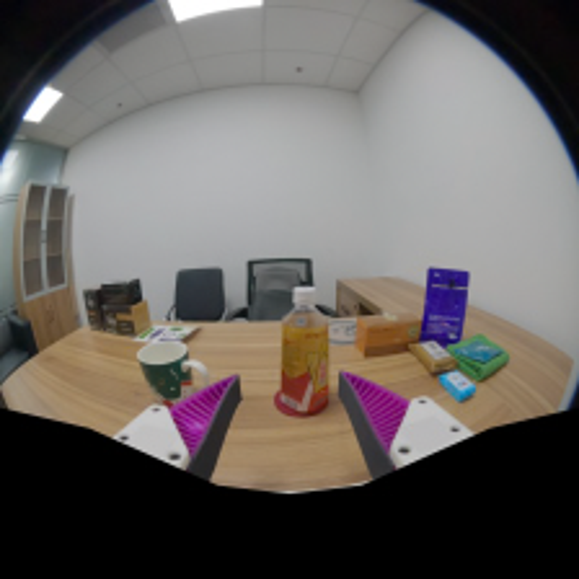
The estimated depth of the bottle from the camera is 274 millimeters.
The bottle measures 57 millimeters across.
